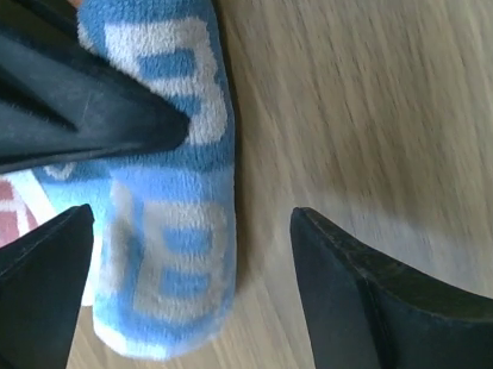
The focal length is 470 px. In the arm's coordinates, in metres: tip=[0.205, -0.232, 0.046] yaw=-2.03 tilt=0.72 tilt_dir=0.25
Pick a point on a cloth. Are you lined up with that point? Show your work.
Cloth: at (160, 291)
Where the gripper would land, going straight down: (198, 209)
Error right in the image ≈ -0.009 m
Error up in the image ≈ -0.028 m
Image right, in the arm's axes = (cos(yaw), sin(yaw)) = (cos(-2.03), sin(-2.03)) = (-0.443, -0.896)
Image up, in the arm's axes = (-sin(yaw), cos(yaw)) = (0.896, -0.443)
Move = error right × image right + error up × image up = -0.009 × (-0.443, -0.896) + (-0.028) × (0.896, -0.443) = (-0.021, 0.020) m
Goal = tip + move = (0.205, -0.232) + (-0.021, 0.020) = (0.184, -0.212) m
Distance to move = √((-0.021)² + 0.020²) = 0.029 m
Lined up (within 0.02 m)? 0.029 ≥ 0.02, so no
